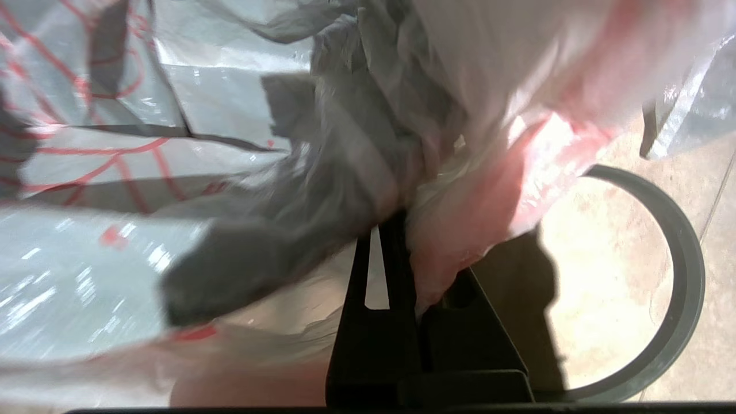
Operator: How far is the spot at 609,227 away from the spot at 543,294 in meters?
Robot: 0.091 m
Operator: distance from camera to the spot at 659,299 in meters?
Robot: 0.369 m
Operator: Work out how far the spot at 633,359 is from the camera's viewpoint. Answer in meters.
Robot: 0.378 m
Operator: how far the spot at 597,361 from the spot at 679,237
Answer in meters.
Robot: 0.147 m
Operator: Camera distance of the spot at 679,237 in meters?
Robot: 0.360 m
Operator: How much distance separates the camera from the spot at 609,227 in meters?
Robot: 0.360 m
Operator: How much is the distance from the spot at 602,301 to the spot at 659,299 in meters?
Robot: 0.057 m
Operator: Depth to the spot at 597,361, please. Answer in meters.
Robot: 0.379 m
